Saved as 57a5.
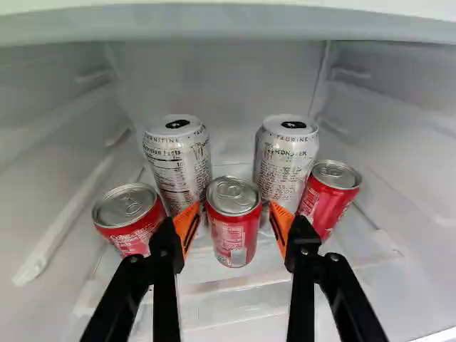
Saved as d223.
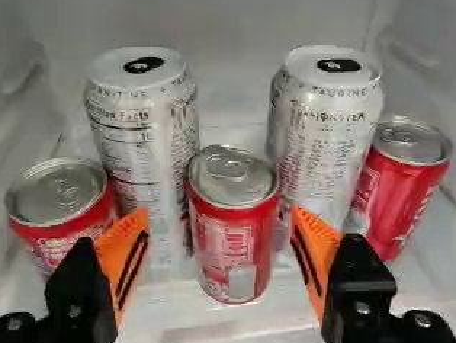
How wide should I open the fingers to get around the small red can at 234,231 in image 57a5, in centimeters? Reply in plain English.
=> Best guess: 5.0 cm.
